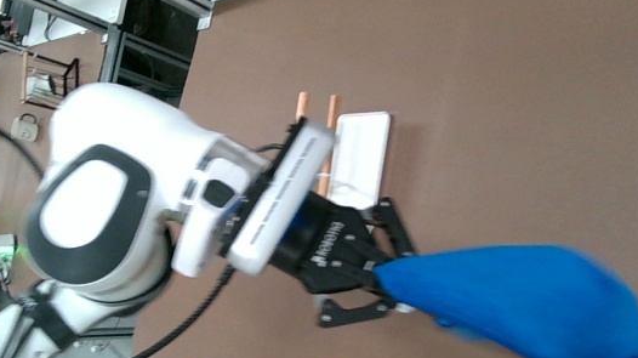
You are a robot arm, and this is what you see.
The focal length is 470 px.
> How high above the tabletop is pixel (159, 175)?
44.1 centimeters.
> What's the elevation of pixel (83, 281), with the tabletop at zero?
48.2 centimeters.
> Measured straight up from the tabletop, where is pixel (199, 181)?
42.0 centimeters.
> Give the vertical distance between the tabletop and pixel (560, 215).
0.0 centimeters.
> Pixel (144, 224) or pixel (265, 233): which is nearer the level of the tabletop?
Pixel (265, 233).
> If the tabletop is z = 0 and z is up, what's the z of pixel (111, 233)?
46.9 centimeters.
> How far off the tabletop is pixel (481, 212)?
0.0 centimeters.
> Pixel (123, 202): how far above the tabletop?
46.4 centimeters.
